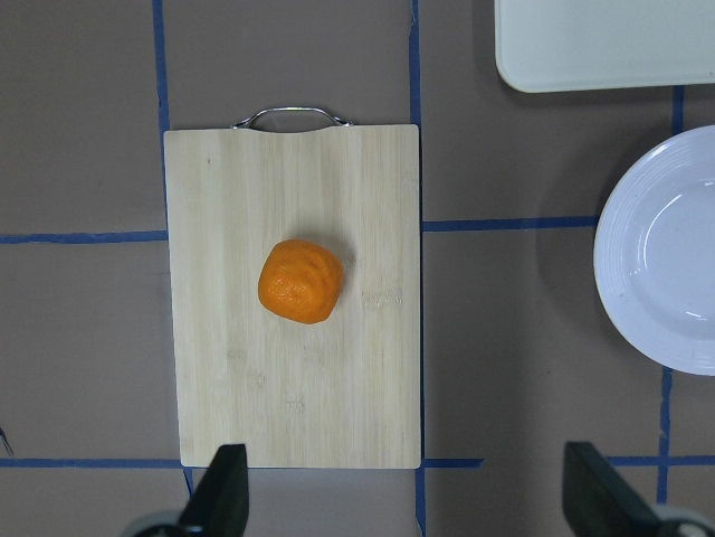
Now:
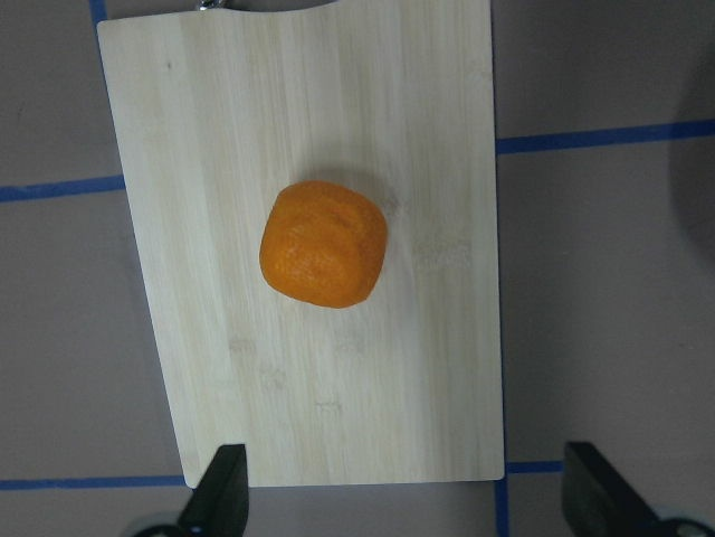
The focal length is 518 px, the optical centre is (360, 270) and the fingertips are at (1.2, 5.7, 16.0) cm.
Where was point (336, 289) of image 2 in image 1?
[306, 307]
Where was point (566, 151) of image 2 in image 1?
[469, 232]
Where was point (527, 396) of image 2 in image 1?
[439, 405]
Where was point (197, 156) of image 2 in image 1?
[220, 220]
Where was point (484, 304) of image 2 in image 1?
[409, 333]
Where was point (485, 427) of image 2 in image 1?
[407, 426]
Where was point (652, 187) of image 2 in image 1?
[526, 259]
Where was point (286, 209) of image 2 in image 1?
[278, 255]
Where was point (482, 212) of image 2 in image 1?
[410, 268]
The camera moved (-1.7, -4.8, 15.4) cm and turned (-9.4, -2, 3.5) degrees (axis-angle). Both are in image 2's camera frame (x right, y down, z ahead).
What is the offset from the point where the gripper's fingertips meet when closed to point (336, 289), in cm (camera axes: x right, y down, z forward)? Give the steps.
Match in image 1: (306, 307)
Lens distortion: small
Corrected for the turn = (306, 307) rotated by (9.4, 2, -3.5) degrees = (324, 225)
Disparity in y = 225 - 289 = -64 px
Pixels from centre = 225 - 270 = -45 px
Depth = (focal length * move down - pixels from centre * move ahead) / disparity = (518 * (-4.8) - (-45) * 15.4) / (-64) = (-2486.4 - (-693)) / (-64) = -1793.4 / (-64) = 28.0 cm
Right of the camera = (x - centre x) * depth / focal length = (336 - 360) * 28.0 / 518 = -1.3 cm
Down from the camera = (y - centre y) * depth / focal length = (289 - 270) * 28.0 / 518 = 1.0 cm
Offset = (right, down, depth) - fingertips = (-1.3, 1.0, 28.0) - (1.2, 5.7, 16.0) = (-2.5, -4.7, 12.0) cm
Between the fingers? no
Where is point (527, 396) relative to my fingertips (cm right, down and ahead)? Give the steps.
Match in image 1: (439, 405)
Lens distortion: small
Corrected for the turn = (439, 405) rotated by (9.4, 2, -3.5) degrees = (461, 312)
Disparity in y = 312 - 396 = -84 px
Pixels from centre = 312 - 270 = 42 px
Depth = (focal length * move down - pixels from centre * move ahead) / disparity = (518 * (-4.8) - 42 * 15.4) / (-84) = (-2486.4 - 646.8) / (-84) = -3133.2 / (-84) = 37.3 cm
Right of the camera = (x - centre x) * depth / focal length = (527 - 360) * 37.3 / 518 = 12.0 cm
Down from the camera = (y - centre y) * depth / focal length = (396 - 270) * 37.3 / 518 = 9.1 cm
Offset = (right, down, depth) - fingertips = (12.0, 9.1, 37.3) - (1.2, 5.7, 16.0) = (10.8, 3.4, 21.3) cm
Between the fingers? no
